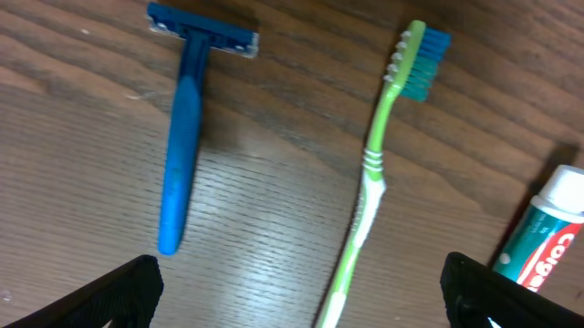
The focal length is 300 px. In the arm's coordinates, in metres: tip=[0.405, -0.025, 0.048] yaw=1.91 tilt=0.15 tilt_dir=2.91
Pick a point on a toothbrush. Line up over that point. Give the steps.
Toothbrush: at (424, 42)
Where the gripper would land: (283, 193)
Error right in the image ≈ 0.058 m
Error up in the image ≈ 0.072 m
Image right, in the arm's axes = (cos(yaw), sin(yaw)) = (cos(1.91), sin(1.91)) = (-0.333, 0.943)
Image up, in the arm's axes = (-sin(yaw), cos(yaw)) = (-0.943, -0.333)
Move = error right × image right + error up × image up = 0.058 × (-0.333, 0.943) + 0.072 × (-0.943, -0.333) = (-0.087, 0.031) m
Target = tip + move = (0.405, -0.025) + (-0.087, 0.031) = (0.318, 0.006) m
Length of the move = √((-0.087)² + 0.031²) = 0.092 m
Lined up before moving (within 0.02 m)? 0.092 ≥ 0.02, so no
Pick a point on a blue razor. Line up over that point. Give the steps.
Blue razor: at (205, 33)
Where the gripper would land: (283, 193)
Error right in the image ≈ -0.029 m
Error up in the image ≈ 0.074 m
Image right, in the arm's axes = (cos(yaw), sin(yaw)) = (cos(1.91), sin(1.91)) = (-0.333, 0.943)
Image up, in the arm's axes = (-sin(yaw), cos(yaw)) = (-0.943, -0.333)
Move = error right × image right + error up × image up = -0.029 × (-0.333, 0.943) + 0.074 × (-0.943, -0.333) = (-0.060, -0.052) m
Target = tip + move = (0.405, -0.025) + (-0.060, -0.052) = (0.345, -0.077) m
Length of the move = √((-0.060)² + (-0.052)²) = 0.079 m
Lined up before moving (within 0.02 m)? 0.079 ≥ 0.02, so no
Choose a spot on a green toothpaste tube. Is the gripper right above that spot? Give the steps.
Green toothpaste tube: at (550, 224)
Where the gripper would land: (283, 193)
Error right in the image ≈ 0.131 m
Error up in the image ≈ -0.011 m
Image right, in the arm's axes = (cos(yaw), sin(yaw)) = (cos(1.91), sin(1.91)) = (-0.333, 0.943)
Image up, in the arm's axes = (-sin(yaw), cos(yaw)) = (-0.943, -0.333)
Move = error right × image right + error up × image up = 0.131 × (-0.333, 0.943) + (-0.011) × (-0.943, -0.333) = (-0.033, 0.127) m
Target = tip + move = (0.405, -0.025) + (-0.033, 0.127) = (0.372, 0.102) m
Length of the move = √((-0.033)² + 0.127²) = 0.131 m
Lined up (within 0.02 m)? 0.131 ≥ 0.02, so no
